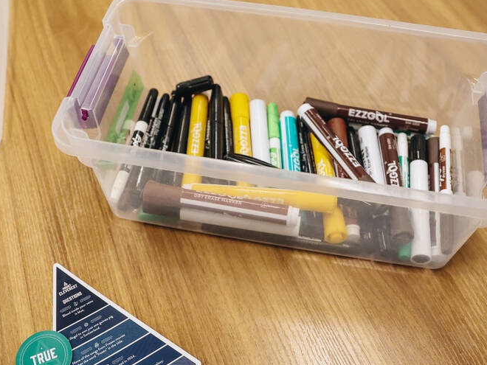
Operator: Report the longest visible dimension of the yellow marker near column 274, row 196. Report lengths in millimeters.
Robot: about 104 millimeters
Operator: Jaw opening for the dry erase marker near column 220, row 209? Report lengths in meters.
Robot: about 0.021 meters
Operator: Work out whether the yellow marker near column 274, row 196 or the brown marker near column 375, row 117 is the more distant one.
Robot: the brown marker
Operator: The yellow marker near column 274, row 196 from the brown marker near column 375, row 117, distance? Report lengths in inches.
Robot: about 5.5 inches
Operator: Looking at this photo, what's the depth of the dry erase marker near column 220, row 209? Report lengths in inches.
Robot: about 18.2 inches
